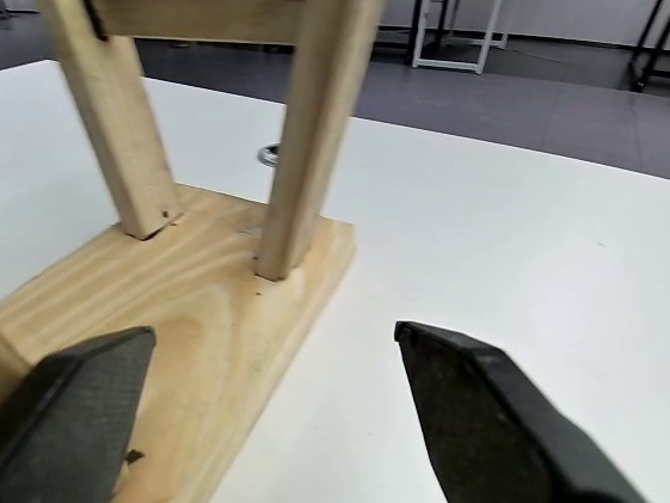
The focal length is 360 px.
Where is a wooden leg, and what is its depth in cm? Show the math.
Pixel: (102, 69)
Endpoints: (80, 111), (142, 87)
Span in pixels = sqrt((142 - 80)^2 + (111 - 87)^2) = 66 px
Actual span: about 3.2 cm
Depth = focal length * actual span / span in pixels = 360 * 3.2 / 66 = 17.5 cm
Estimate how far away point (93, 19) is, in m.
0.152
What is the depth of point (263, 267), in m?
0.177
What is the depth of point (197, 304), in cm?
16.9
